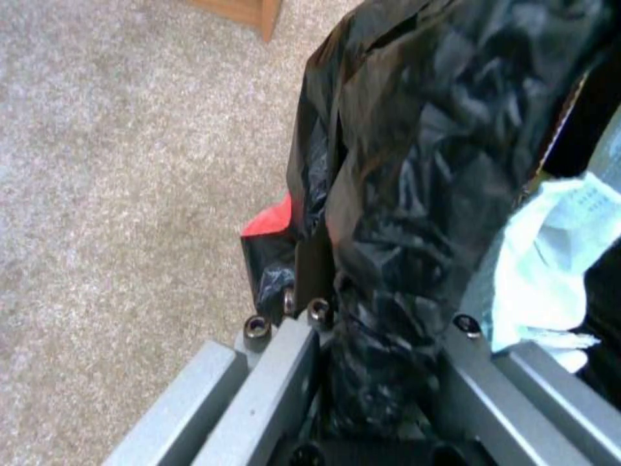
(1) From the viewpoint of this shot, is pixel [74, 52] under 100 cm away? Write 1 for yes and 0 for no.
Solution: 1
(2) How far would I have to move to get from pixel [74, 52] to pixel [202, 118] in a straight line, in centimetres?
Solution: ~17.6 cm
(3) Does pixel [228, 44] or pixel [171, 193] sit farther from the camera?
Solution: pixel [228, 44]
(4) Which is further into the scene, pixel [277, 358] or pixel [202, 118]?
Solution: pixel [202, 118]
